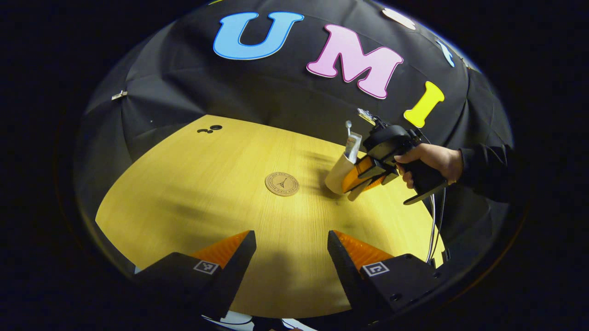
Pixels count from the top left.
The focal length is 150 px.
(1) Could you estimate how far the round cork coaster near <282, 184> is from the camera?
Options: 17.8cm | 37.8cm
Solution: 37.8cm
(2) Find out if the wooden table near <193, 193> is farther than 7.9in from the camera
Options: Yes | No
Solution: Yes
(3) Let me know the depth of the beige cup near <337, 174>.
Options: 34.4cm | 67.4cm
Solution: 34.4cm
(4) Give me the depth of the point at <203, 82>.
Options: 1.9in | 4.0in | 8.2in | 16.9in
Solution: 16.9in
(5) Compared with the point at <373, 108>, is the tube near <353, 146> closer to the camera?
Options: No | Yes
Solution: Yes
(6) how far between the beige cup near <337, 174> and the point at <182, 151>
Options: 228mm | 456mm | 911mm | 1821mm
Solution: 456mm
